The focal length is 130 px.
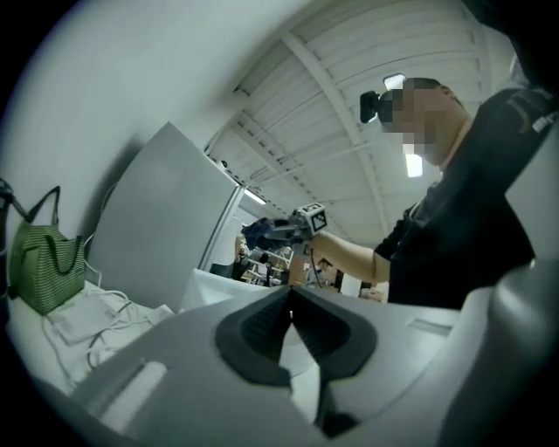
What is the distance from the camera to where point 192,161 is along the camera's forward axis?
0.492 m

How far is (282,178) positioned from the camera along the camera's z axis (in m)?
2.336

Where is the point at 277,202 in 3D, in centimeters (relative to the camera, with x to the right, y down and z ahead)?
(-15.7, -57.6, 377.3)

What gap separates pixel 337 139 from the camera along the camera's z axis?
145.8 cm

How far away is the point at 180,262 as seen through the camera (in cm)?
47.8

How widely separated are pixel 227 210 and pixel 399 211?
10.144 feet

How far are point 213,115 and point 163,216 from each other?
3.777 feet

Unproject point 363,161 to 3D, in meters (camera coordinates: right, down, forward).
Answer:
(1.025, -0.774, 1.435)

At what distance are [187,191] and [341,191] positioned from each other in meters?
2.493

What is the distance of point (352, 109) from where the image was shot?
1.051 metres

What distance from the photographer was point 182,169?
0.464 meters

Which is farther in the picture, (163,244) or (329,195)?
(329,195)

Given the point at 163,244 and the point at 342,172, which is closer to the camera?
the point at 163,244

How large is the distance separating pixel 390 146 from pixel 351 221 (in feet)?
7.518

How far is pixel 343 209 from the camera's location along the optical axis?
2.905 metres

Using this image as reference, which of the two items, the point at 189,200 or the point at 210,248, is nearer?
the point at 189,200

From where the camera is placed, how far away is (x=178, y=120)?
0.610 m

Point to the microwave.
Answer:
(229, 287)
